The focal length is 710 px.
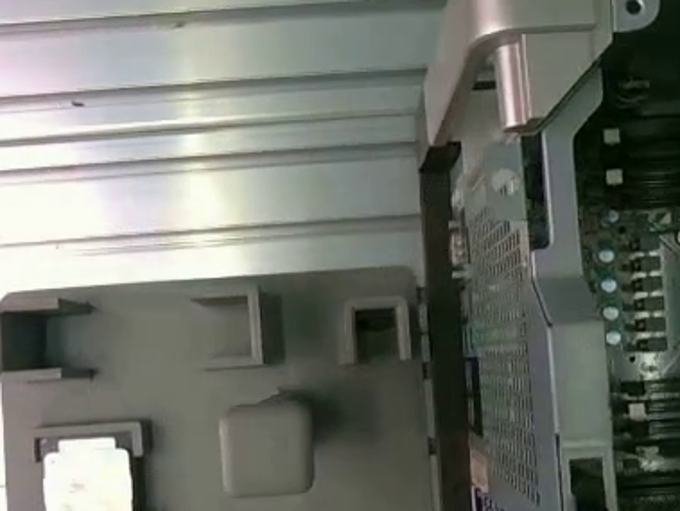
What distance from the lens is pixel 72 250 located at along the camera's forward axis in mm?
381

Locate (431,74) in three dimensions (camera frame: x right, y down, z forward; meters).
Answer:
(0.039, -0.076, 0.308)

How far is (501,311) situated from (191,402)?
177mm

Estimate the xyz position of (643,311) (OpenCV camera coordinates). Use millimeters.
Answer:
(154, 28, 353)

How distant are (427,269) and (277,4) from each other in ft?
0.547

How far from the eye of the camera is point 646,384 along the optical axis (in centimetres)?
34.8

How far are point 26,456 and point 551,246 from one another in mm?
284

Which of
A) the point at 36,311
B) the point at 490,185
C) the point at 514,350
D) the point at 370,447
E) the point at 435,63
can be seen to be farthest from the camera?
the point at 370,447

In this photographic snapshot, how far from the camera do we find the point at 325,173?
38.6cm

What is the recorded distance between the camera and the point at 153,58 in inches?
15.57

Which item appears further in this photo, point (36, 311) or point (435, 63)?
point (36, 311)

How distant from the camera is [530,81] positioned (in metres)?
0.218

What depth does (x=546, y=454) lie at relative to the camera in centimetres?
21.1

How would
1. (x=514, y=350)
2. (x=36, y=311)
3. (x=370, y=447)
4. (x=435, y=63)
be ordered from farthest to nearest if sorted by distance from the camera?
(x=370, y=447)
(x=36, y=311)
(x=435, y=63)
(x=514, y=350)

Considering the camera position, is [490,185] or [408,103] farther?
[408,103]

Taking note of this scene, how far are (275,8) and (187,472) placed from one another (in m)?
0.251

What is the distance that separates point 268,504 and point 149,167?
18.8cm

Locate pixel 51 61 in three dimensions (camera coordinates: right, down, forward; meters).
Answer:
(-0.154, -0.103, 0.396)

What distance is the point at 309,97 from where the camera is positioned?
39.2 cm

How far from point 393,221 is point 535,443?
0.589 feet

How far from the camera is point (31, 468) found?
35.6 cm

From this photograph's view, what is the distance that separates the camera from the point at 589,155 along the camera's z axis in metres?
0.362

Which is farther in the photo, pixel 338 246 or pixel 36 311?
pixel 338 246
